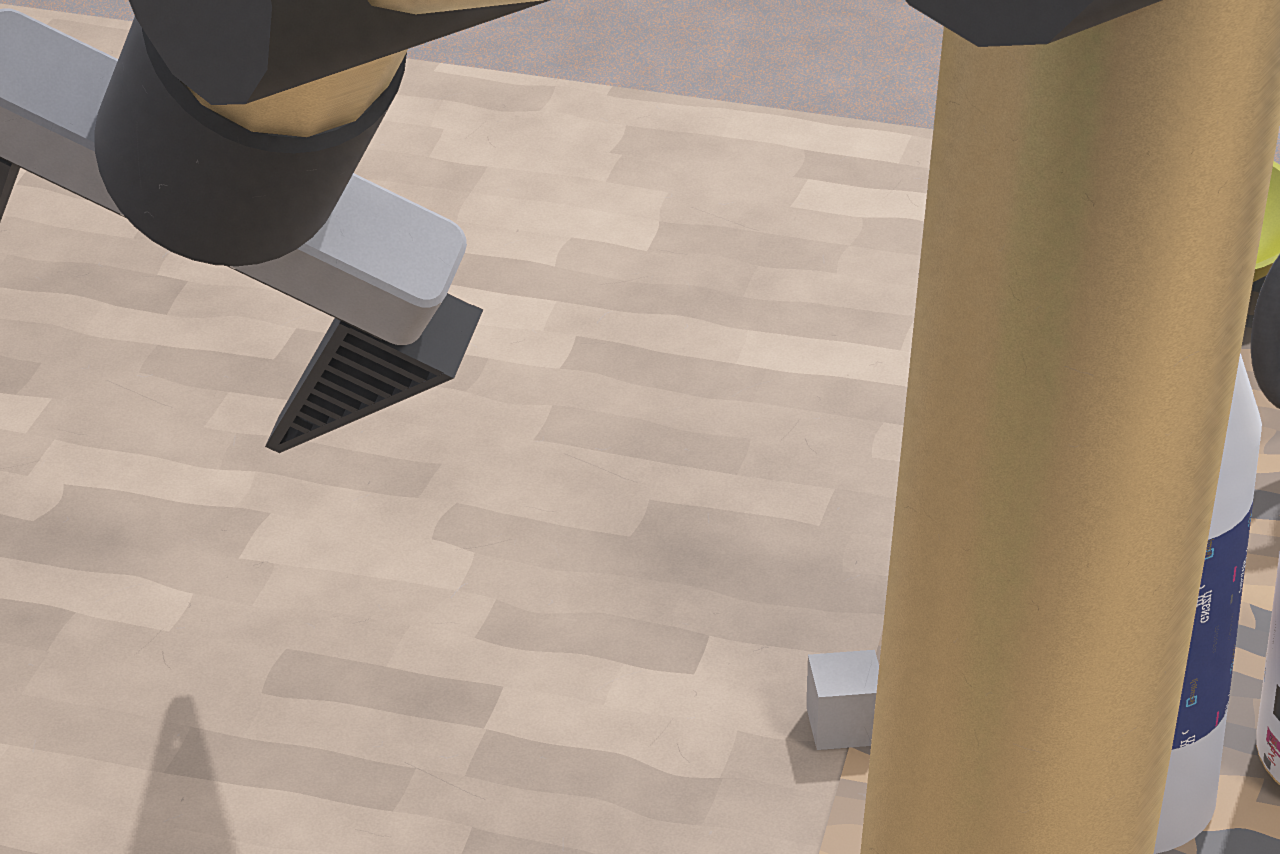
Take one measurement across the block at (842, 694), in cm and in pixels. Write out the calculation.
Actual size ≈ 2.9 cm
Opposite edges: (842, 652), (842, 747)
Apparent size = 747 - 652 = 95 px
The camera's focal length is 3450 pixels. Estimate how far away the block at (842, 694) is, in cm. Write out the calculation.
Distance from the camera = focal length · actual size / apparent size = 3450 · 2.9 / 95 = 105.3 cm
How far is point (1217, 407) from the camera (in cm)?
66.0
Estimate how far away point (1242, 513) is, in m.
0.971
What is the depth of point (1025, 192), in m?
0.618
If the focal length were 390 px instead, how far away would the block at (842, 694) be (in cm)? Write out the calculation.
Distance from the camera = focal length · actual size / apparent size = 390 · 2.9 / 95 = 11.9 cm
